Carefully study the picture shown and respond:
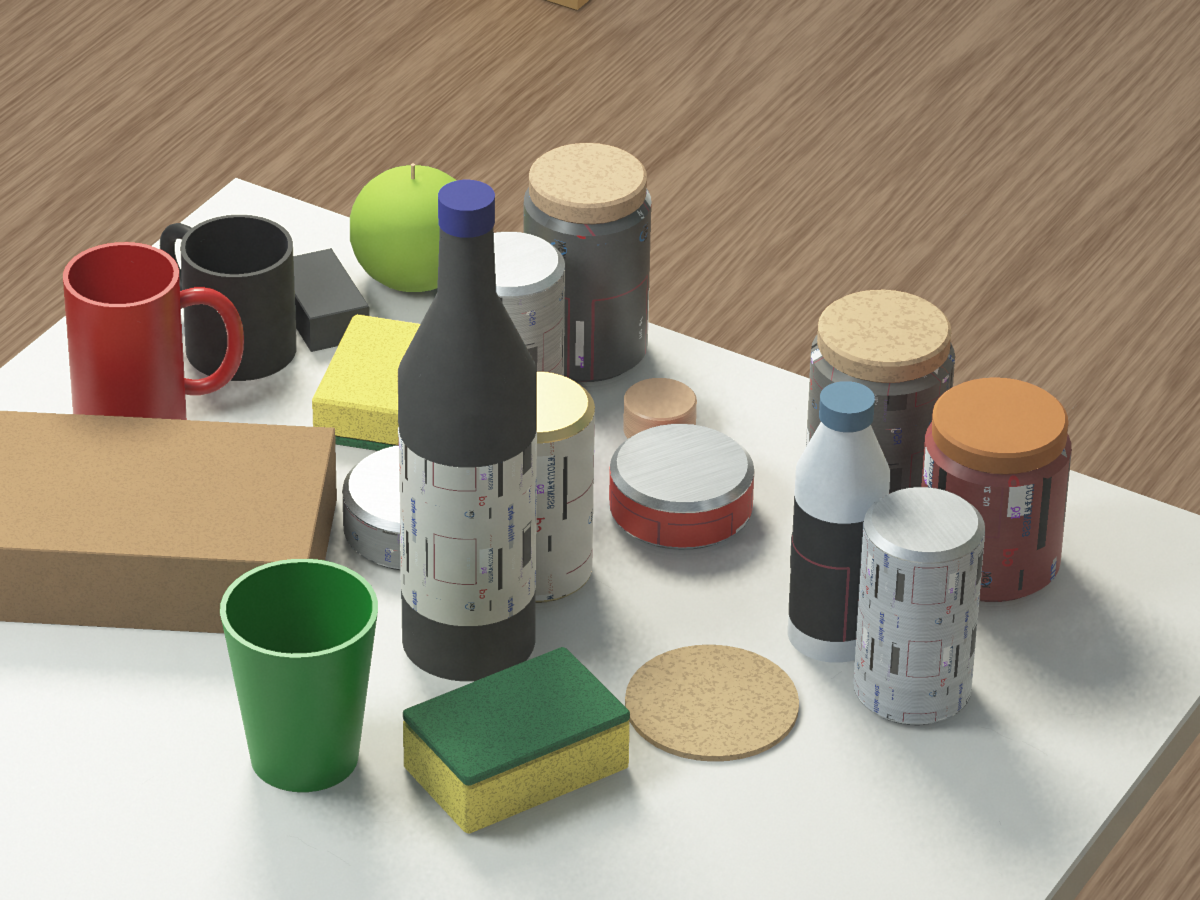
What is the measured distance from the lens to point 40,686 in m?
2.408

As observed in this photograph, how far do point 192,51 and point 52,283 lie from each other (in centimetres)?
41.5

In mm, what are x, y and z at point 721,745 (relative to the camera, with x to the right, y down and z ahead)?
(67, 163, 2369)

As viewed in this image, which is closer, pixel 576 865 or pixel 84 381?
pixel 576 865

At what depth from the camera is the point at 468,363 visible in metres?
2.299

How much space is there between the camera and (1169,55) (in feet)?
13.852

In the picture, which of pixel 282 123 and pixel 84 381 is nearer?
pixel 84 381

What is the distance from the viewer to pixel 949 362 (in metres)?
2.516

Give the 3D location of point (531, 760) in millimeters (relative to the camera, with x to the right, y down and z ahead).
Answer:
(-37, 167, 2308)

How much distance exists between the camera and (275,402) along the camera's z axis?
262.8 cm

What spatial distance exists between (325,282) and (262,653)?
1.538 ft

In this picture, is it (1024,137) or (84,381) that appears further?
(1024,137)

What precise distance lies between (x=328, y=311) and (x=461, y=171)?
4.547ft

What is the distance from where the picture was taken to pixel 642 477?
2514 mm

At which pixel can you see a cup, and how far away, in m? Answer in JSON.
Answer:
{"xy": [301, 668], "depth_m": 2.272}

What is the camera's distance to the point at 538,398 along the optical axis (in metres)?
2.427

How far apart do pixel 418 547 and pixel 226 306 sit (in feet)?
0.859

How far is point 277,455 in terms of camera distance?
249.4 centimetres
